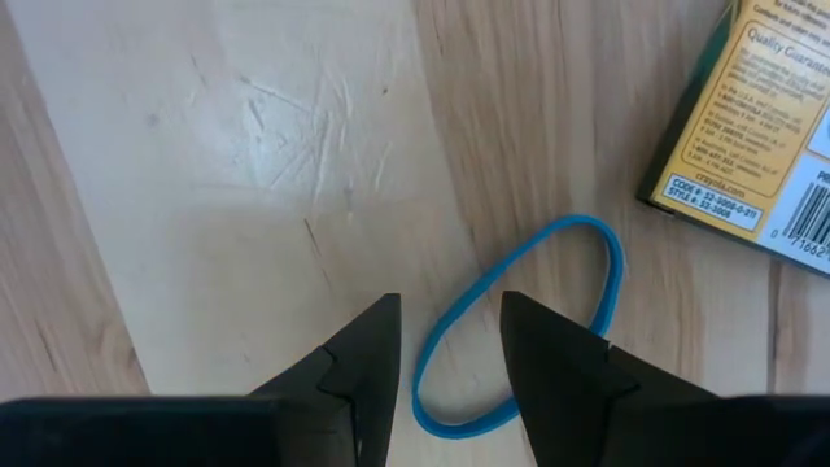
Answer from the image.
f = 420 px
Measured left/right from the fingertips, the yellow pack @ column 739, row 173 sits 0.06 m right.
